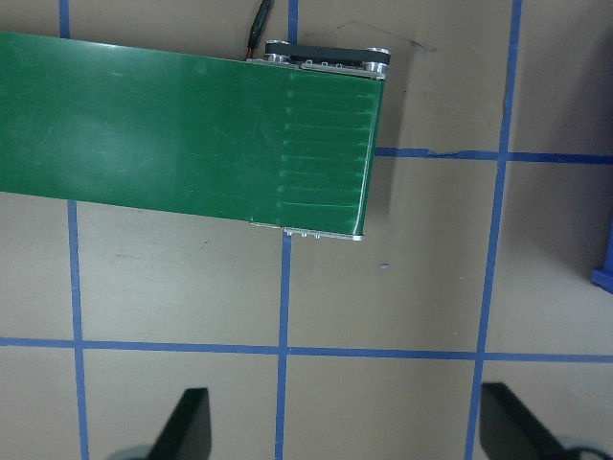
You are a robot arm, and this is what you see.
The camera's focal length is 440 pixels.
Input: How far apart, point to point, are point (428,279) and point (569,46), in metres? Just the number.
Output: 0.299
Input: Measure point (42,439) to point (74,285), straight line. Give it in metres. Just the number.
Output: 0.210
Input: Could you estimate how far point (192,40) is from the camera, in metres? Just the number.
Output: 0.474
